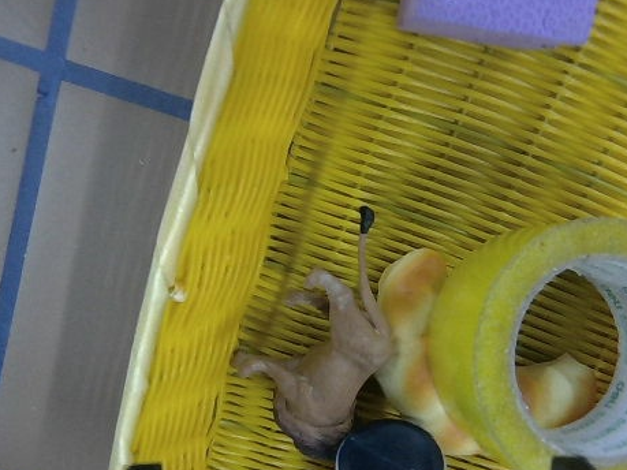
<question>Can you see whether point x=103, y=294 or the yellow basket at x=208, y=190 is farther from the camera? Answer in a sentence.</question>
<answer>Of the pair point x=103, y=294 and the yellow basket at x=208, y=190, the one farther out is point x=103, y=294.</answer>
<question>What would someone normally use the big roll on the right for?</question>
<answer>It is a roll of tape, normally used for sealing boxes or sticking things together.</answer>
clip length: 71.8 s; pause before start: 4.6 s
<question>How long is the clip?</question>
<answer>The clip is 71.8 s long.</answer>
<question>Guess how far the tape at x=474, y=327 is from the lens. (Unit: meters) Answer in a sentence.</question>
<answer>The range from the camera to the tape at x=474, y=327 is 0.248 m.</answer>
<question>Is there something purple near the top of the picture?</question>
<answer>Yes, there is a purple block-like object at the top.</answer>
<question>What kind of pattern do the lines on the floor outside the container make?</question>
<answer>The blue lines cross each other to form a grid-like pattern.</answer>
